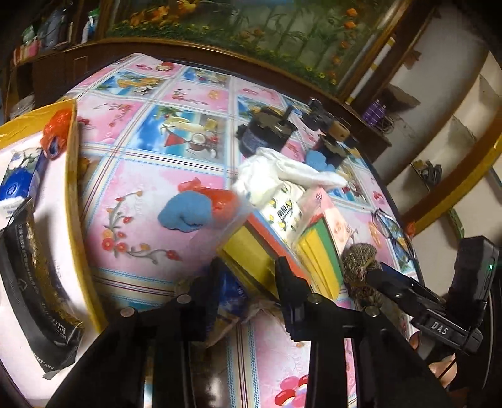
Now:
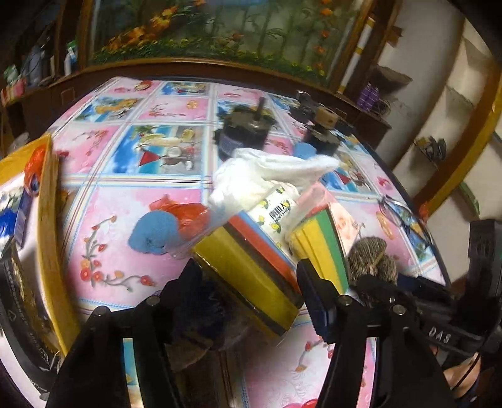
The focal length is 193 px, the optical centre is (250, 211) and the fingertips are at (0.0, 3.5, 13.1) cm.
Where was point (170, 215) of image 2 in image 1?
[205, 197]
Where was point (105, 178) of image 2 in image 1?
[130, 152]
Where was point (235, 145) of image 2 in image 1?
[259, 143]
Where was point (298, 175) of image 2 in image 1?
[311, 184]
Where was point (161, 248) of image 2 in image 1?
[191, 226]
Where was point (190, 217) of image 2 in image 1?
[223, 201]
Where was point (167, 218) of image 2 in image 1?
[202, 200]
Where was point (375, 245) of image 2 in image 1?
[367, 251]
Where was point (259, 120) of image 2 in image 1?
[283, 125]
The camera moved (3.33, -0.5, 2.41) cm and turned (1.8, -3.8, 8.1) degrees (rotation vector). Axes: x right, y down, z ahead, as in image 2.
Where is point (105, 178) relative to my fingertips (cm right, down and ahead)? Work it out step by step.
Same point in image 1: (130, 152)
Lens distortion: too large to triangulate
Depth ≈ 18.1 cm
Right of the camera ≈ -17.3 cm
Down from the camera ≈ -3.9 cm
Offset = (right, down, depth) - fingertips = (-17.3, -3.9, 18.1) - (0.0, 3.5, 13.1) = (-17.3, -7.4, 5.0) cm
Between the fingers? no
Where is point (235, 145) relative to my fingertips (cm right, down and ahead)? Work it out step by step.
Same point in image 1: (259, 143)
Lens distortion: small
Corrected for the turn = (259, 143) rotated by (-1.8, 3.8, -8.1) degrees = (262, 148)
Disparity in x = 262 - 235 = 27 px
Pixels from centre = 262 - 250 = 12 px
Depth = (focal length · move right - pixels from centre · move ahead) / disparity = (193 · 3.33 - 12 · 2.41) / 27 = (642.69 - 28.92) / 27 = 613.77 / 27 = 22.7 cm
Right of the camera ≈ -1.8 cm
Down from the camera ≈ -8.1 cm
Offset = (right, down, depth) - fingertips = (-1.8, -8.1, 22.7) - (0.0, 3.5, 13.1) = (-1.8, -11.6, 9.6) cm
Between the fingers? no
